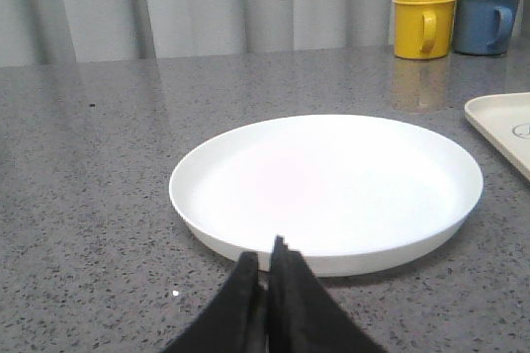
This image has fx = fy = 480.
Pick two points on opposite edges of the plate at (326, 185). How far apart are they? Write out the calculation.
Actual span: about 16.8 cm
Edge pixels: (169, 195), (481, 195)
Span in pixels = 481 - 169 = 312 px
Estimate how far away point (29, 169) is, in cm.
37.5
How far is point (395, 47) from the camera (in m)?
0.623
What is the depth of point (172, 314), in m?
0.217
